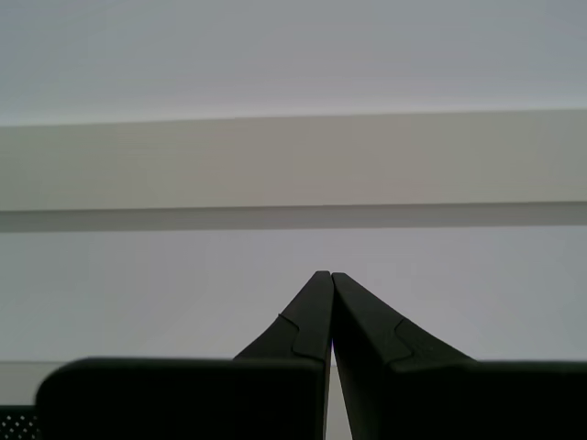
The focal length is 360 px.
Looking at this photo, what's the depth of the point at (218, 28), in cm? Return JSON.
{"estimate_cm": 39.8}

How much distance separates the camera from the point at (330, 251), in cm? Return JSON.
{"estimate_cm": 50.8}

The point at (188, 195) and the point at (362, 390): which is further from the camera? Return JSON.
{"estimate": "point at (188, 195)"}

